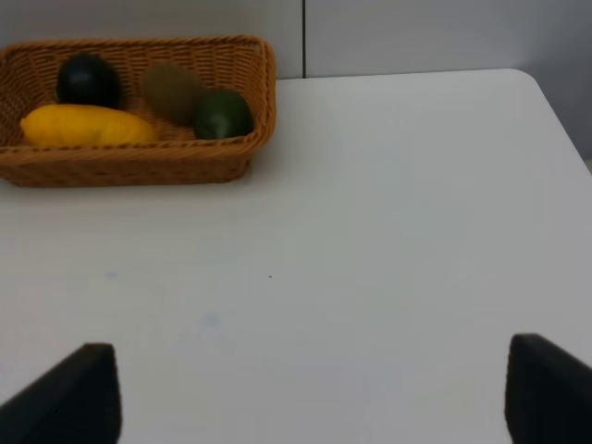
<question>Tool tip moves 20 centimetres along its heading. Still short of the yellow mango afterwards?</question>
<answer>Yes.</answer>
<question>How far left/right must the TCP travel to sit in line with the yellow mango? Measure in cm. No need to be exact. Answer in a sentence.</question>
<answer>My estimate is 21 centimetres to the left.</answer>
